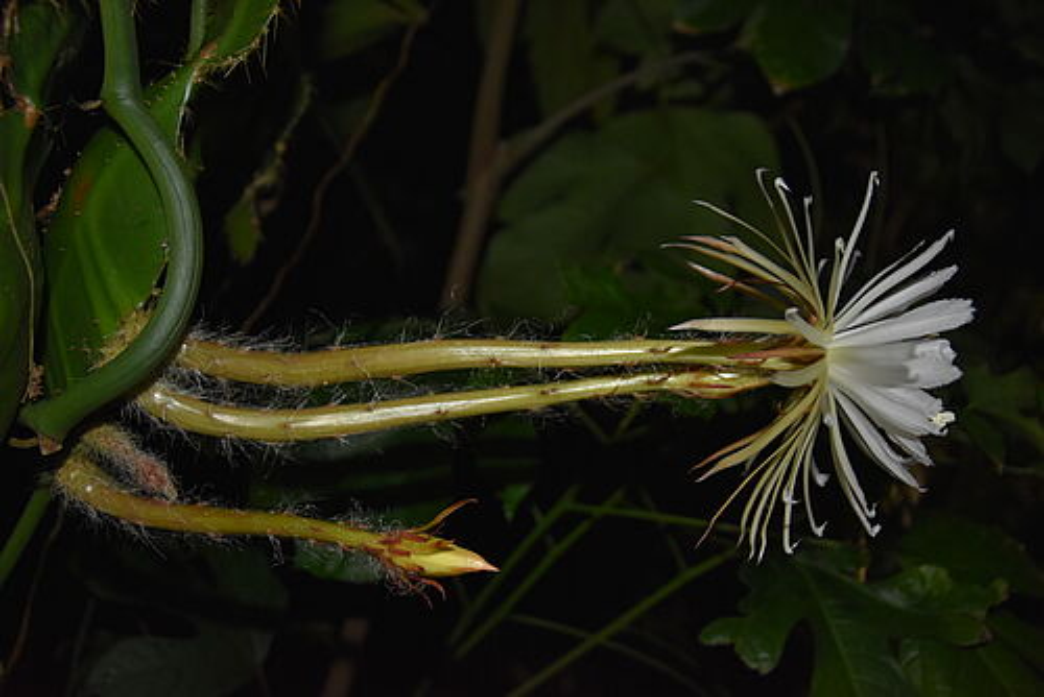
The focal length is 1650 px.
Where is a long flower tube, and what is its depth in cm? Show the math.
Position in the image: (431, 403)
Opposite edges: (136, 403), (769, 378)
Size in the image = sqrt((769 - 136)^2 + (403 - 378)^2) = 633 px
Actual size ≈ 19.0 cm
Depth = focal length * actual size / size in the image = 1650 * 19.0 / 633 = 49.5 cm
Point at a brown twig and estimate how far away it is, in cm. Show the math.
Position in the image: (333, 176)
Opposite edges: (249, 330), (418, 23)
Size in the image = sqrt((418 - 249)^2 + (330 - 23)^2) = 350 px
Actual size ≈ 16.3 cm
Depth = focal length * actual size / size in the image = 1650 * 16.3 / 350 = 76.8 cm
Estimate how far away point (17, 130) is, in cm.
48.1
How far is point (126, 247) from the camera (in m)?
0.503
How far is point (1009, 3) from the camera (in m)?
1.024
